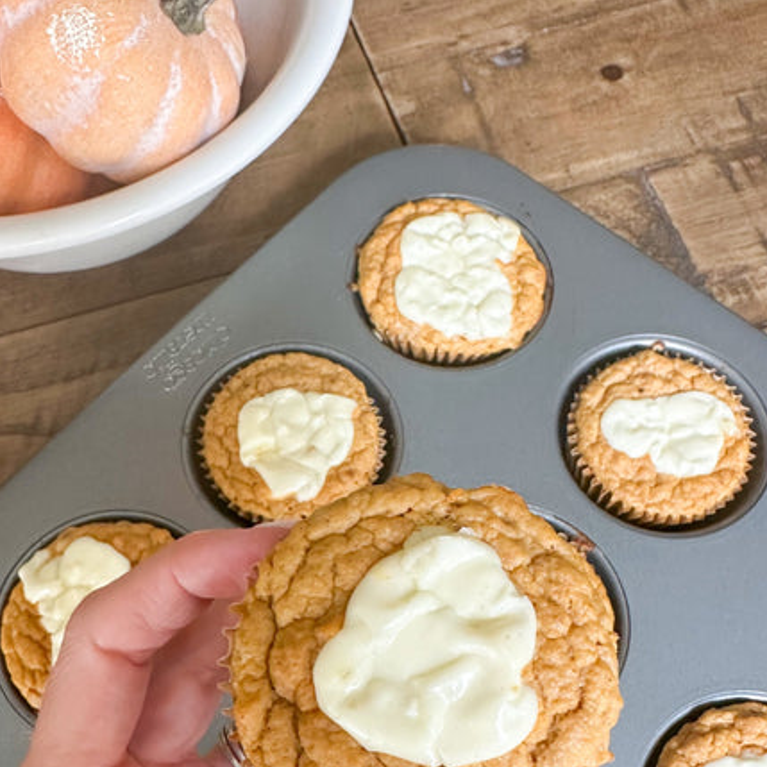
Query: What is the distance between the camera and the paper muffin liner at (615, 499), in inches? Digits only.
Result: 14.4
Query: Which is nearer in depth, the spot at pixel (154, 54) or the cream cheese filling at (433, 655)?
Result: cream cheese filling at (433, 655)
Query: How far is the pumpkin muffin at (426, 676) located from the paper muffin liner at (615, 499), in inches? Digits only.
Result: 5.5
